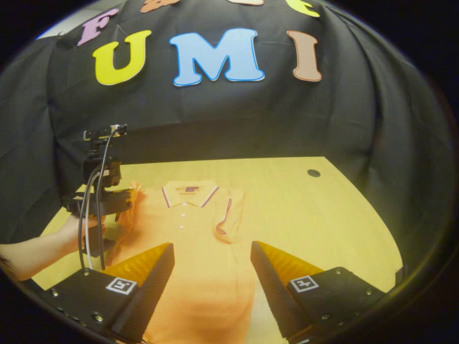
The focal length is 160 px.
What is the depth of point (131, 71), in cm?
47.5
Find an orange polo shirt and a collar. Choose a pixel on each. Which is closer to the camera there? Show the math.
Orange polo shirt: pixel (187, 213), depth ≈ 41.1 cm
Collar: pixel (207, 187), depth ≈ 49.3 cm
Depths: 41.1 < 49.3
Closer to the camera: orange polo shirt
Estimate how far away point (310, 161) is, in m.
0.610
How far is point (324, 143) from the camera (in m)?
0.610
